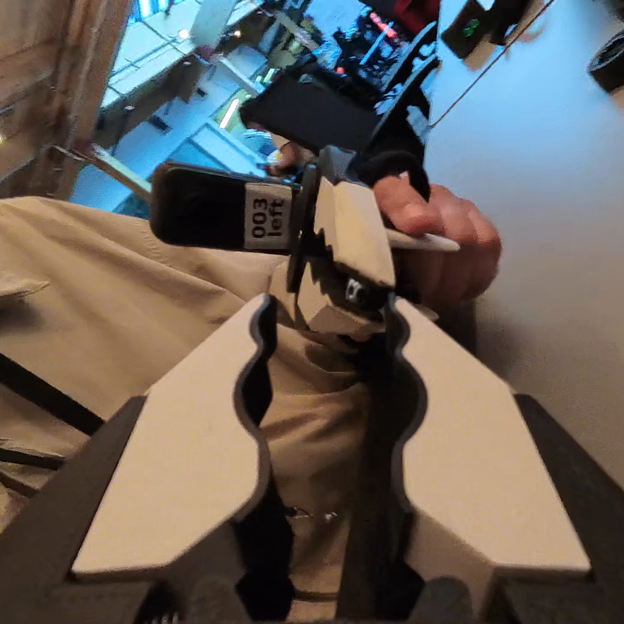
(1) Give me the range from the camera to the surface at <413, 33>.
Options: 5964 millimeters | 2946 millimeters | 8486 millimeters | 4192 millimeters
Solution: 2946 millimeters
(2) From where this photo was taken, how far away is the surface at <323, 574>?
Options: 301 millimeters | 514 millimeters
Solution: 301 millimeters
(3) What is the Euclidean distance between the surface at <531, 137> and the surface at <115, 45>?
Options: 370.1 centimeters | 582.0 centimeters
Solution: 582.0 centimeters
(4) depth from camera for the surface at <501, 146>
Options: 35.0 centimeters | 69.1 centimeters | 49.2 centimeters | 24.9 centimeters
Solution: 49.2 centimeters
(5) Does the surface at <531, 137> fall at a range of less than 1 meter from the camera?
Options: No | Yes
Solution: Yes
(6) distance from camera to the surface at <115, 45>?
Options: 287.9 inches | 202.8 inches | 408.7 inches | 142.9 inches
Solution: 202.8 inches
